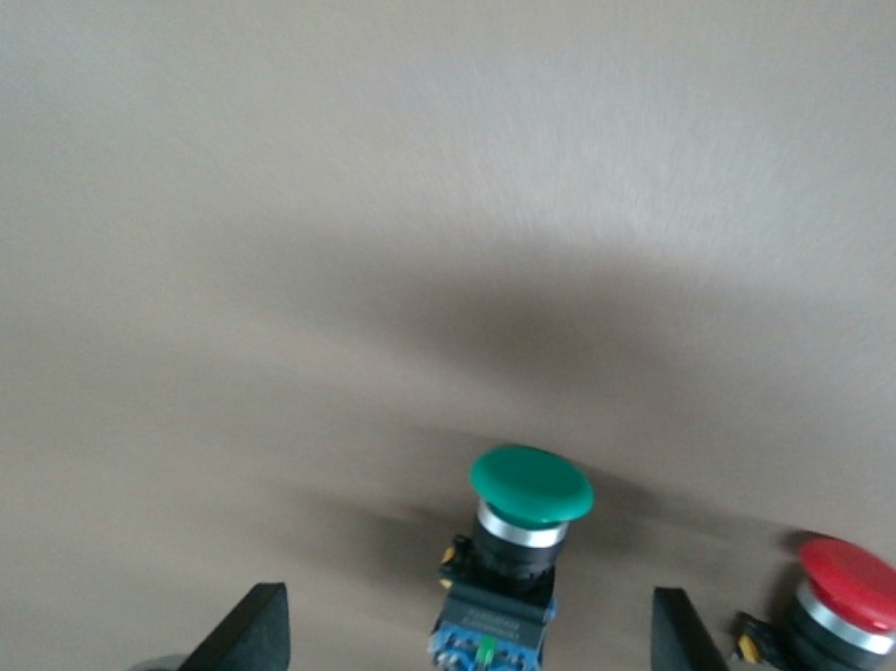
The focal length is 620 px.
For the TCP to aim directly at the red-capped button near 858,607, the required in-plane correction is 11.2 centimeters to the right and 1.0 centimeters down.
The forward offset of the red-capped button near 858,607 from the gripper's fingertips along the gripper's pointing direction is 1.5 centimeters.
